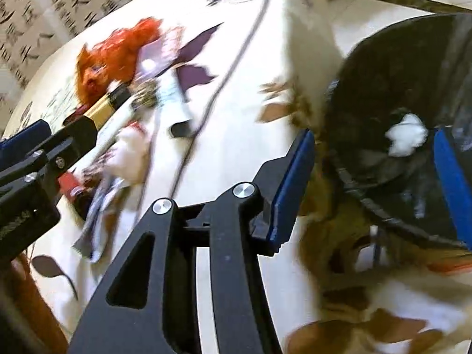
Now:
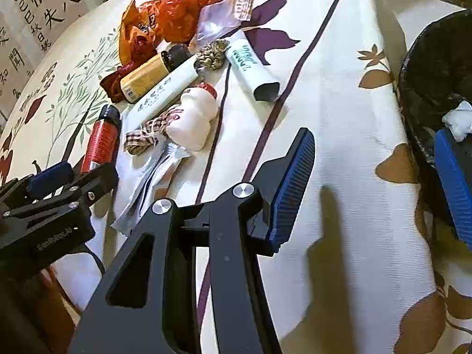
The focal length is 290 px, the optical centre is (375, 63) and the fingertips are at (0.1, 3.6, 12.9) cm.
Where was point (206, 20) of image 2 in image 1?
[143, 59]
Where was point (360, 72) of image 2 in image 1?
[259, 106]
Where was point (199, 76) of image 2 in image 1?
[136, 115]
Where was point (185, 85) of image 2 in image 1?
[123, 125]
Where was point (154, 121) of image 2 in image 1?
[102, 158]
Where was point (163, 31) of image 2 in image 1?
[110, 72]
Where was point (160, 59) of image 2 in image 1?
[106, 100]
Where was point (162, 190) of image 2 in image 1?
[110, 215]
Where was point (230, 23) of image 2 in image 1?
[163, 61]
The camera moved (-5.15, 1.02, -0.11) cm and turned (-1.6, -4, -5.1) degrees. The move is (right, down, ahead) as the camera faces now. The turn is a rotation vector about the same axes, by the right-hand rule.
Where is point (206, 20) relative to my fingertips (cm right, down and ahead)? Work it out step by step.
Same point in image 1: (143, 59)
Lens distortion: too large to triangulate
Depth by eye ≈ 22.5 cm
Right of the camera ≈ -15.1 cm
Down from the camera ≈ -3.9 cm
Offset = (right, down, depth) − fingertips = (-15.1, -3.9, 22.5) − (0.1, 3.6, 12.9) = (-15.2, -7.5, 9.6) cm
Would closing now pinch that exact spot? no
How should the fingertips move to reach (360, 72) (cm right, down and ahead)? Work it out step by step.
Same point in image 1: (259, 106)
Lens distortion: too large to triangulate
Depth by eye ≈ 17.4 cm
Right of the camera = (x − centre x) × depth / focal length = (360 − 375) × 17.4 / 290 = -0.9 cm
Down from the camera = (y − centre y) × depth / focal length = (72 − 63) × 17.4 / 290 = 0.5 cm
Offset = (right, down, depth) − fingertips = (-0.9, 0.5, 17.4) − (0.1, 3.6, 12.9) = (-1.0, -3.1, 4.5) cm
Would closing now pinch that exact spot? no
